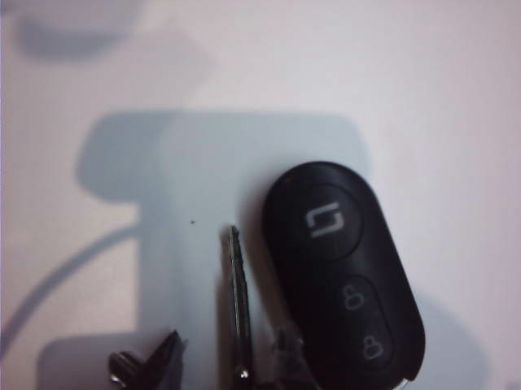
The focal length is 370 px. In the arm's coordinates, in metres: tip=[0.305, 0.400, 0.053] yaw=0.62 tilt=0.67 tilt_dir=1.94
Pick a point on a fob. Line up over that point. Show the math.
Fob: pixel (342, 269)
Spot straight below the gripper: (227, 328)
Gap right in the picture: about 0.026 m
Gap up in the picture: about 0.018 m
Picture right, in the arm's axes = (cos(yaw), sin(yaw)) = (cos(0.62), sin(0.62)) = (0.814, 0.581)
Picture up, in the arm's axes = (-sin(yaw), cos(yaw)) = (-0.581, 0.814)
Move = gap right * picture right + gap up * picture up = 0.026 * (0.814, 0.581) + 0.018 * (-0.581, 0.814) = (0.011, 0.030) m
New position = tip + move = (0.305, 0.400) + (0.011, 0.030) = (0.316, 0.430) m
Distance to move = sqrt(0.011^2 + 0.030^2) = 0.032 m
Lined up before moving (within 0.02 m)? 0.032 >= 0.02, so no
